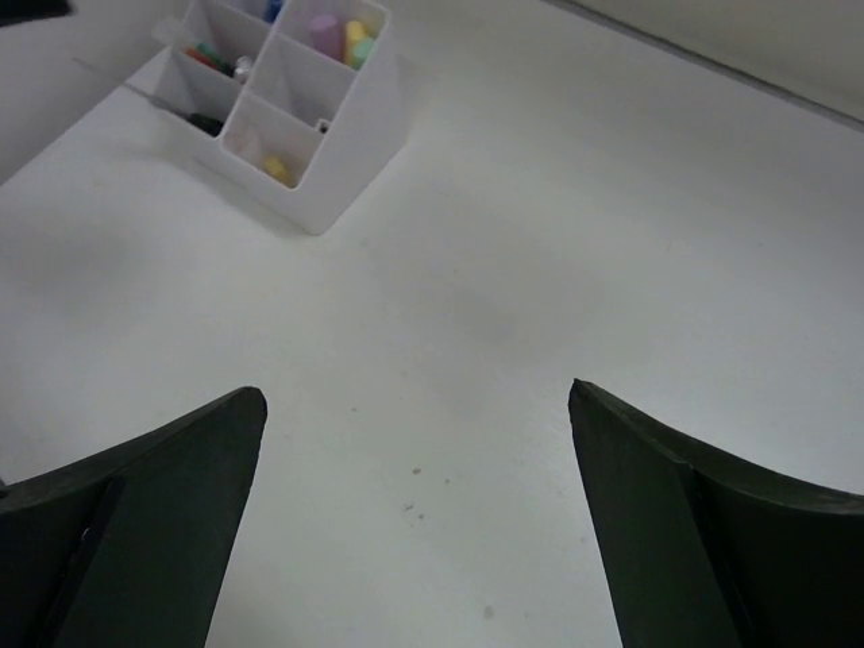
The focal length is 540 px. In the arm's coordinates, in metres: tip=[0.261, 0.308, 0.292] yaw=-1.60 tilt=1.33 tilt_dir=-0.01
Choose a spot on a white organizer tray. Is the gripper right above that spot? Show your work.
White organizer tray: pixel (299, 87)
Going straight down, the gripper lands at: (459, 516)
Gap right in the image ≈ -0.131 m
Gap up in the image ≈ 0.357 m
Image right, in the arm's axes = (cos(yaw), sin(yaw)) = (cos(-1.60), sin(-1.60)) = (-0.029, -1.000)
Image up, in the arm's axes = (-sin(yaw), cos(yaw)) = (1.000, -0.029)
Move = gap right × image right + gap up × image up = -0.131 × (-0.029, -1.000) + 0.357 × (1.000, -0.029) = (0.361, 0.121) m
Target = tip + move = (0.261, 0.308) + (0.361, 0.121) = (0.622, 0.429) m
Length of the move = √(0.361² + 0.121²) = 0.381 m
Lined up (within 0.02 m)? 0.381 ≥ 0.02, so no
